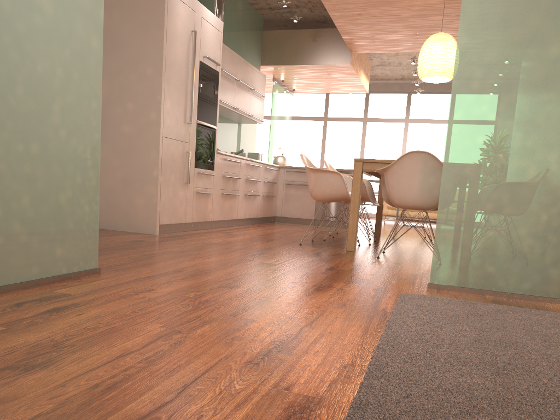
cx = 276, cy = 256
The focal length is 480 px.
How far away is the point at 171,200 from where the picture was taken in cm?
468

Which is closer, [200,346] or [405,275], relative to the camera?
[200,346]

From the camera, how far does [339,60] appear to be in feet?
25.9

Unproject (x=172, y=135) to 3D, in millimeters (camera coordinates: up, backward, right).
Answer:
(1145, -4566, -983)

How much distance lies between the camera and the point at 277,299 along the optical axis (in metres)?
2.13

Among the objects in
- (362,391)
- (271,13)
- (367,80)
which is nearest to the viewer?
(362,391)

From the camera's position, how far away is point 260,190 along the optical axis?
22.8 feet

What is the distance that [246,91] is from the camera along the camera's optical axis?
22.7 ft

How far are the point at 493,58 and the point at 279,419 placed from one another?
90.5 inches

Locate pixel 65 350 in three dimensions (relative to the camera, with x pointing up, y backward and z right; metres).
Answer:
(-0.26, -1.32, -0.57)

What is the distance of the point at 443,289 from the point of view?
2.67 meters

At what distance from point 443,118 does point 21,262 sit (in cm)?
1135

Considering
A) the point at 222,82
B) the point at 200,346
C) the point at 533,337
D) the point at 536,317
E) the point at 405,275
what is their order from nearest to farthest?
the point at 200,346, the point at 533,337, the point at 536,317, the point at 405,275, the point at 222,82

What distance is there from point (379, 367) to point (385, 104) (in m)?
11.7

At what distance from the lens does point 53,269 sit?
7.05 feet

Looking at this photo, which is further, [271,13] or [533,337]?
[271,13]

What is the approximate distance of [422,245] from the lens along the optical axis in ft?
17.8

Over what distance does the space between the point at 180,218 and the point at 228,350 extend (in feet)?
11.9

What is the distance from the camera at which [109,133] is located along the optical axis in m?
4.54

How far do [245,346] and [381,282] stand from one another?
150 centimetres

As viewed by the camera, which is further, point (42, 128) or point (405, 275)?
point (405, 275)

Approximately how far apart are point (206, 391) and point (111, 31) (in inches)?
169

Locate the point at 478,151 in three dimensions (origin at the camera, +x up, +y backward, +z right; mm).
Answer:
(559, -2553, 1070)
